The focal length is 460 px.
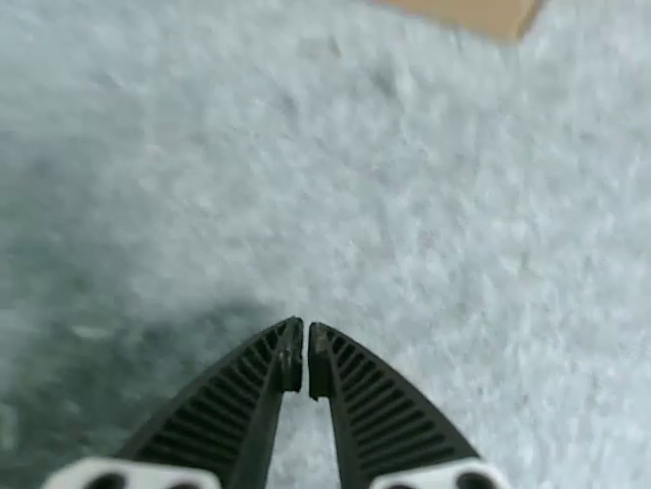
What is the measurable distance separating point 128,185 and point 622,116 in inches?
7.37

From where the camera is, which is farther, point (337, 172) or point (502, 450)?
point (337, 172)

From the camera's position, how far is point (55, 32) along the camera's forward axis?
0.180 meters

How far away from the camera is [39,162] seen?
0.535 ft

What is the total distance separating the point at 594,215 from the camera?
0.166 meters

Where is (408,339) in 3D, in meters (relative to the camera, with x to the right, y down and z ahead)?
(0.023, 0.031, 0.149)

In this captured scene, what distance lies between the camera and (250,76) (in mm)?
178

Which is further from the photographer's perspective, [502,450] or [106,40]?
[106,40]

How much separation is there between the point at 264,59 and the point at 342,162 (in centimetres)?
5.3

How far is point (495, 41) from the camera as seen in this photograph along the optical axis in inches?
7.40

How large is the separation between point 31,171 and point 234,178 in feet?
0.233

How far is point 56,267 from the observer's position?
15.1 centimetres

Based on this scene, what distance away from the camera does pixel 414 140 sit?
0.172 metres

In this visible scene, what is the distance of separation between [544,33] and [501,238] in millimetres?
94

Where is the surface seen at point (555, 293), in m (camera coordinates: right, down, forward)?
(0.074, 0.016, 0.156)

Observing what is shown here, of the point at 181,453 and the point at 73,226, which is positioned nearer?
the point at 181,453

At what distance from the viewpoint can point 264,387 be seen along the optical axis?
3.94 inches

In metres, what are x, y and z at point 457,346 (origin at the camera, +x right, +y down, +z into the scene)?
(0.039, 0.033, 0.149)

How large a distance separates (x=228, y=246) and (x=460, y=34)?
12.7 centimetres

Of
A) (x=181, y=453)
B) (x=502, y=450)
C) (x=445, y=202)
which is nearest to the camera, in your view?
(x=181, y=453)

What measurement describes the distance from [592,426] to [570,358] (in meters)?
0.021

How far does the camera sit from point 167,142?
0.550 ft

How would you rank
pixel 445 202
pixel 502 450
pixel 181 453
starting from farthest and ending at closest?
pixel 445 202 > pixel 502 450 > pixel 181 453
